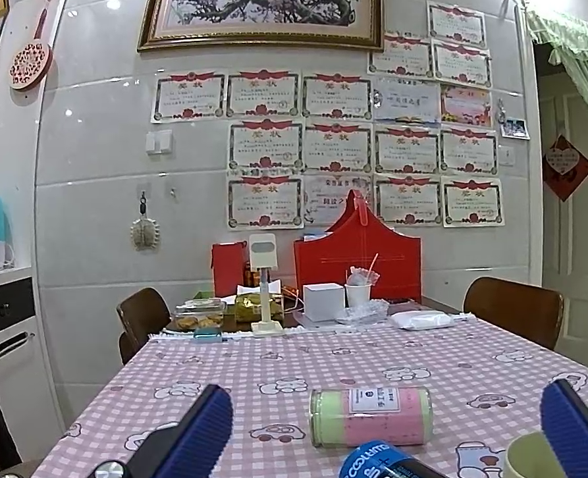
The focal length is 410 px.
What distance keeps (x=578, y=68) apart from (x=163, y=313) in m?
2.136

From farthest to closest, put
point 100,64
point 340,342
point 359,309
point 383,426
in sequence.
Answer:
point 100,64
point 359,309
point 340,342
point 383,426

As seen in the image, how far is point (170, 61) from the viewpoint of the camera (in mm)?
1458

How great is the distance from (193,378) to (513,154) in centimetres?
156.2

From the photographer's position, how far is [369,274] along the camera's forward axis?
111.5cm

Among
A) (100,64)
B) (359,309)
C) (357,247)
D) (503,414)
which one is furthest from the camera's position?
(100,64)

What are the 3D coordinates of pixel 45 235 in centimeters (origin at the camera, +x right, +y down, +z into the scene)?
(-102.5, -3.8, 143.6)

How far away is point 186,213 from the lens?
1474 mm

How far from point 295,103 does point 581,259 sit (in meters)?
1.939

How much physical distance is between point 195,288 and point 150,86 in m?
0.801

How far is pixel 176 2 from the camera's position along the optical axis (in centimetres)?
144.0

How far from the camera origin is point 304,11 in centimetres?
147.2

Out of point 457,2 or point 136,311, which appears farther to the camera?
point 457,2

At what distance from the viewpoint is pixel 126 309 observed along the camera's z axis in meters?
0.977

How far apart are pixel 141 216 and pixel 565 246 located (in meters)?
2.373

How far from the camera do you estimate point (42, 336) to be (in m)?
1.409

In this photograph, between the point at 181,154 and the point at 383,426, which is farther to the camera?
the point at 181,154

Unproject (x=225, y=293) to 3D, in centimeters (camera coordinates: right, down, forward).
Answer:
(-22.9, 17.4, 132.6)

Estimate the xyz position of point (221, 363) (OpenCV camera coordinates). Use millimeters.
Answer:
(-148, 236, 761)

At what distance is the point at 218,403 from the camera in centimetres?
10.8

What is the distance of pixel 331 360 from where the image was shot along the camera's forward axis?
0.745m

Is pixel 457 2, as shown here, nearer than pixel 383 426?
No

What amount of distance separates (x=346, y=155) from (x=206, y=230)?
0.587m
